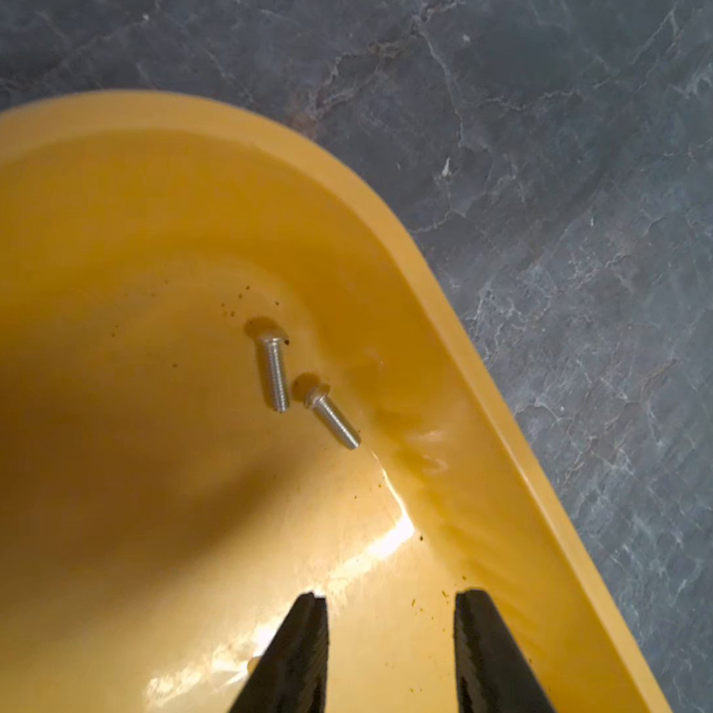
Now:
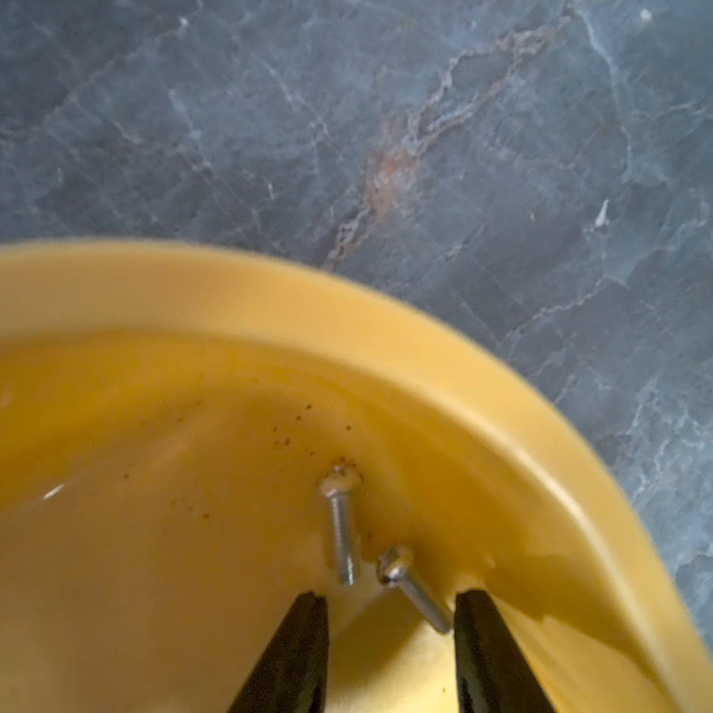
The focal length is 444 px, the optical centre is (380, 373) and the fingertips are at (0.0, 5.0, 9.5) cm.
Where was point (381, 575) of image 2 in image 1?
[307, 406]
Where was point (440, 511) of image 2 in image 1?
[345, 360]
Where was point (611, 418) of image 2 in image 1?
[462, 307]
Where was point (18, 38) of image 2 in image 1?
[22, 19]
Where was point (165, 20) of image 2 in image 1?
[132, 15]
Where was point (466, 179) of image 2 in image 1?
[351, 138]
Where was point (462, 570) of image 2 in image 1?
[365, 400]
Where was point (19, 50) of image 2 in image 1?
[23, 27]
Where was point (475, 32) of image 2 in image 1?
[352, 40]
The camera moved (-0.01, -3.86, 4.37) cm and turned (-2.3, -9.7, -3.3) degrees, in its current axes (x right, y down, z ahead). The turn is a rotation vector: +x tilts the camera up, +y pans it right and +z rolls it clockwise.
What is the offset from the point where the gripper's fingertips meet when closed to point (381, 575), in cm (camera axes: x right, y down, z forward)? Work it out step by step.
In image 1: (307, 406)
Lens distortion: small
Without the rotation = (307, 406) rotated by (2.3, 9.7, 3.3) degrees = (382, 386)
Parallax in y = 386 - 575 = -189 px
Pixels from centre = 386 - 373 = 13 px
Depth = (focal length * move down - pixels from centre * move ahead) / parallax = (444 * (-3.86) - 13 * 4.37) / (-189) = (-1713.84 - 56.81) / (-189) = -1770.65 / (-189) = 9.4 cm
Right of the camera ≈ 0.0 cm
Down from the camera ≈ 4.0 cm
From the fingertips = (right, down, depth) - fingertips = (0.0, 4.0, 9.4) - (0.0, 5.0, 9.5) = (0.0, -1.0, -0.1) cm
Between the fingers? yes
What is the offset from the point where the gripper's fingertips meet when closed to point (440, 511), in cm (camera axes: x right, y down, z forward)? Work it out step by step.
In image 1: (345, 360)
Lens distortion: small
Without the rotation = (345, 360) rotated by (2.3, 9.7, 3.3) degrees = (422, 342)
Parallax in y = 342 - 511 = -169 px
Pixels from centre = 342 - 373 = -31 px
Depth = (focal length * move down - pixels from centre * move ahead) / parallax = (444 * (-3.86) - (-31) * 4.37) / (-169) = (-1713.84 - (-135.47)) / (-169) = -1578.37 / (-169) = 9.3 cm
Right of the camera ≈ 1.2 cm
Down from the camera ≈ 2.7 cm
From the fingertips = (right, down, depth) - fingertips = (1.2, 2.7, 9.3) - (0.0, 5.0, 9.5) = (1.2, -2.3, -0.2) cm
Between the fingers? no
